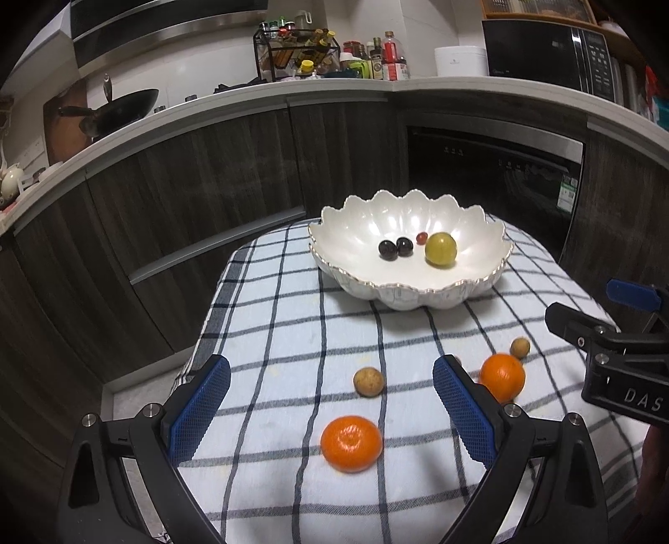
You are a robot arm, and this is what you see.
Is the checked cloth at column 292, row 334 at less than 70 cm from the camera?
yes
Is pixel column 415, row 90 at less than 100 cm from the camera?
yes
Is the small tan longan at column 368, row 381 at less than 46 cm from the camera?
yes
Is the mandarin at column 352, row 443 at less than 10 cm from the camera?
no
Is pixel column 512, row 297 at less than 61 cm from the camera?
yes
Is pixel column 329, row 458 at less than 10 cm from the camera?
no
